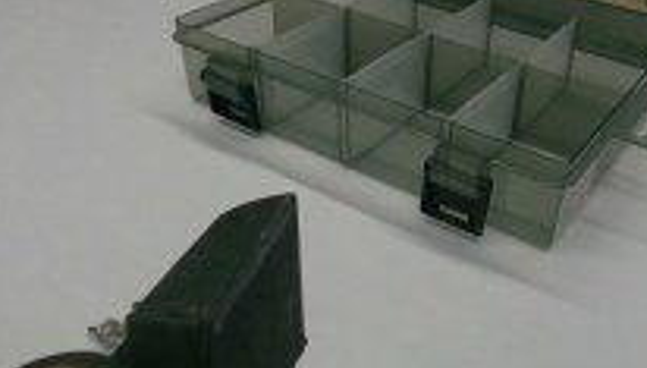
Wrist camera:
farther-by the spot at (413, 95) vs the spot at (95, 237): 5.2 cm
the spot at (152, 322) camera distance: 7.0 cm
est. distance the spot at (95, 237) to the spot at (199, 262): 20.0 cm
straight-line distance the spot at (413, 95) to the spot at (152, 322): 26.3 cm
